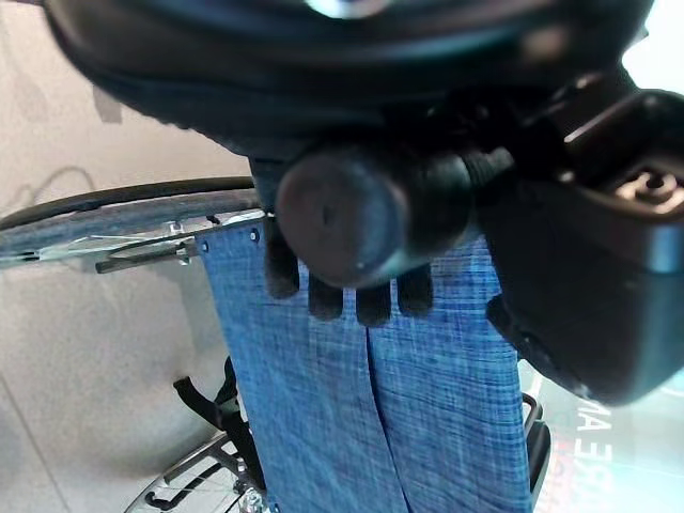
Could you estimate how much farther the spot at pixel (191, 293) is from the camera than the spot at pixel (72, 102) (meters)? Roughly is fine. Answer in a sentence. The spot at pixel (191, 293) is farther by 0.18 m.
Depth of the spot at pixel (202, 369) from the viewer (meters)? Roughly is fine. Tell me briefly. Roughly 0.77 m from the viewpoint.
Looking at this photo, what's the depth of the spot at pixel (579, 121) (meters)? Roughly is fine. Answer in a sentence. The depth is 0.05 m.
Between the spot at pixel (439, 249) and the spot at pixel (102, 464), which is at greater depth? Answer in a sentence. The spot at pixel (102, 464) is deeper.
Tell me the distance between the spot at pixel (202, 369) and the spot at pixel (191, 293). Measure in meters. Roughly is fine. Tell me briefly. Around 0.18 m.
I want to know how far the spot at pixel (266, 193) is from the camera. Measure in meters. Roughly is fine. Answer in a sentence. Its depth is about 0.08 m.
